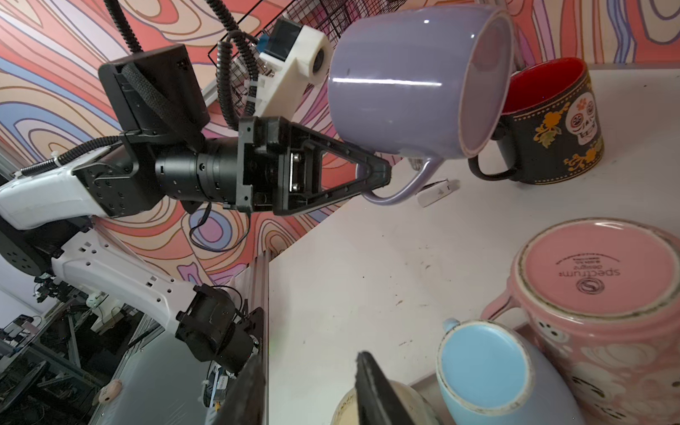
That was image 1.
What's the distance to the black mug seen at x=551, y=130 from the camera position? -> 365 millimeters
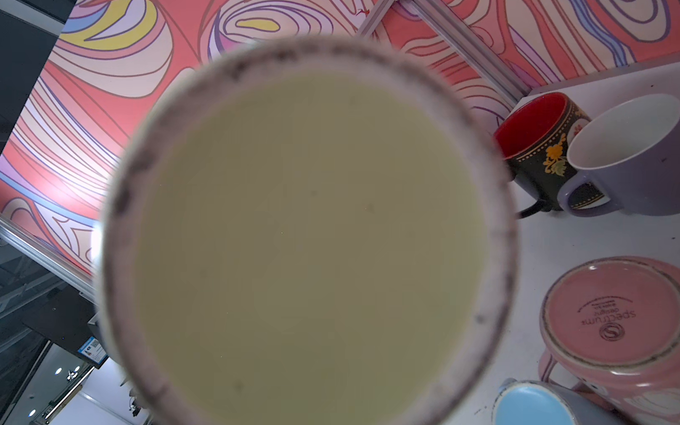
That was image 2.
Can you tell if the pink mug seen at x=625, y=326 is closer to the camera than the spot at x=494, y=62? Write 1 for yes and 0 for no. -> 1
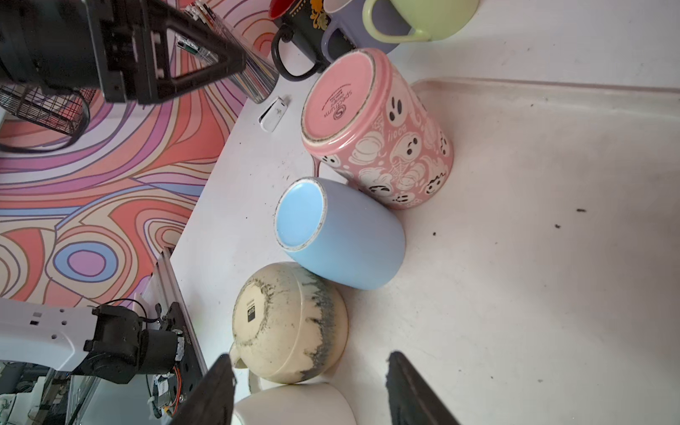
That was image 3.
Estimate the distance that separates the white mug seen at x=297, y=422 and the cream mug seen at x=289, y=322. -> 65 millimeters
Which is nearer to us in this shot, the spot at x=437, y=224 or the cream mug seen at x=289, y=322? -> the cream mug seen at x=289, y=322
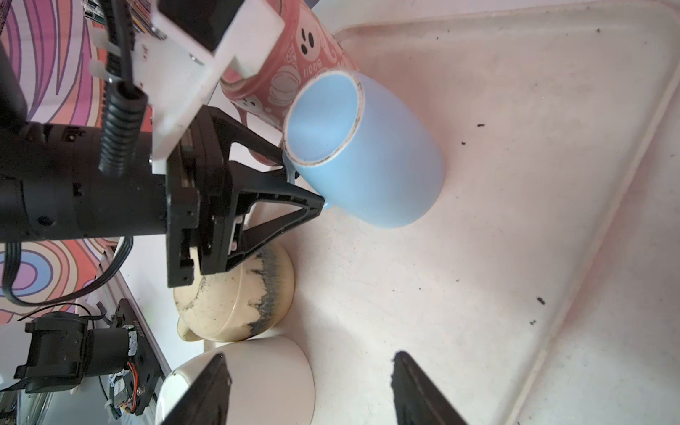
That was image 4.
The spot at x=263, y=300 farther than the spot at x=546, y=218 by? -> 48 millimeters
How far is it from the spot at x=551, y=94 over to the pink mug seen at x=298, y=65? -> 163 millimeters
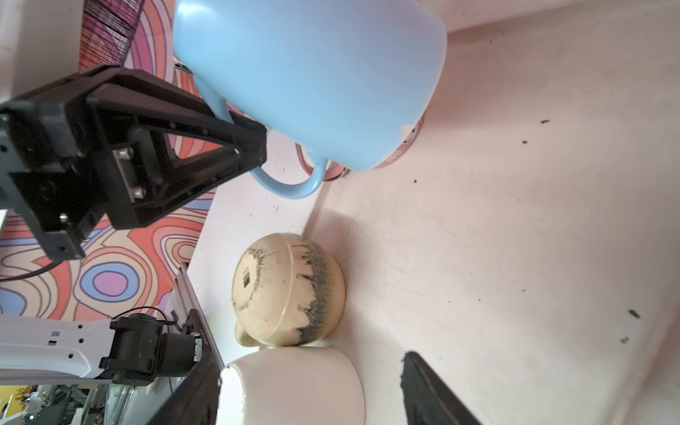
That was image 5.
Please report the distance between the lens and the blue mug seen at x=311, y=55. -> 110 millimeters
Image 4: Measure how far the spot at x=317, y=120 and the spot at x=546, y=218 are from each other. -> 145 millimeters
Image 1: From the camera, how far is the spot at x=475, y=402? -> 188 millimeters
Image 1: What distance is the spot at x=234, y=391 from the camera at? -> 73 millimeters
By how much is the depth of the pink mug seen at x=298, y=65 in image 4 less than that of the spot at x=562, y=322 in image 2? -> 36 millimeters
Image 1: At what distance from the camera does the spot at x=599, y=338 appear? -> 173 millimeters
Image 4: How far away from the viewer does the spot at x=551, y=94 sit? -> 195 millimeters
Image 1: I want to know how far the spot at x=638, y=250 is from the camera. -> 190 millimeters
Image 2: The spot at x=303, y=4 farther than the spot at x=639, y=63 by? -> 137 millimeters
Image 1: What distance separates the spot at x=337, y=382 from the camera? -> 372 millimeters
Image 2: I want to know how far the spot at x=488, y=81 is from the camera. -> 732 millimeters
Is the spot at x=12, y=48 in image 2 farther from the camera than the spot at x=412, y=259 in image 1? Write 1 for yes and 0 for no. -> 1
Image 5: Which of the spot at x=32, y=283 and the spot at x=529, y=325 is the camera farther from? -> the spot at x=32, y=283
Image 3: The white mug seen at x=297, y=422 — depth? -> 209 millimeters
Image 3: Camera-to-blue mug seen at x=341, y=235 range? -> 213 millimeters
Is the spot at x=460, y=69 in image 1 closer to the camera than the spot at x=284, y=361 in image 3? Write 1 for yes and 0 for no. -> 1
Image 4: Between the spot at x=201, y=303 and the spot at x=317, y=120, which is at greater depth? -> the spot at x=201, y=303
